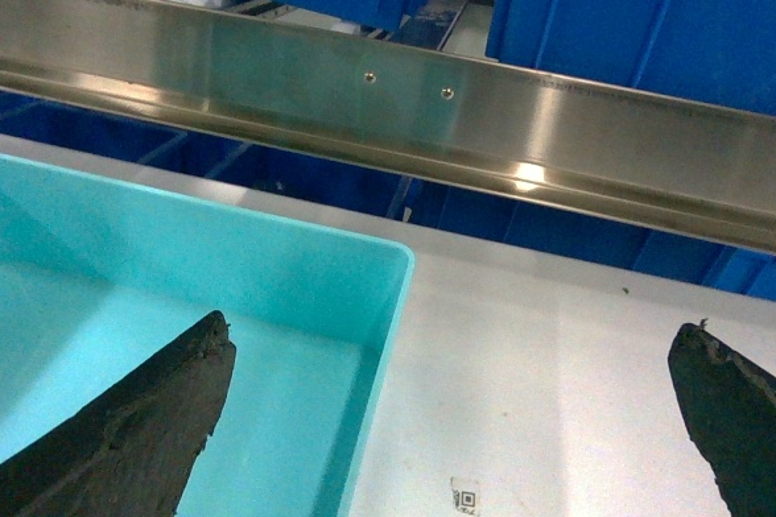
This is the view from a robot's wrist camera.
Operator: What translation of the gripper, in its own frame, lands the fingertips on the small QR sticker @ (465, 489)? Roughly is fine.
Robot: I'd say 2 cm right, 23 cm down and 11 cm forward.
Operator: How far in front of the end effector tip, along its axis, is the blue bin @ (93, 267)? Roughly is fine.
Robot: It's 24 cm.
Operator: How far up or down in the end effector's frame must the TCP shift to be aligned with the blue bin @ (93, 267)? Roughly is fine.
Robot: The up/down offset of the blue bin @ (93, 267) from the tool axis, in the end effector's frame, is 16 cm down.
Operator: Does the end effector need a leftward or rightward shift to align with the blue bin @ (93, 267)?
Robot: left
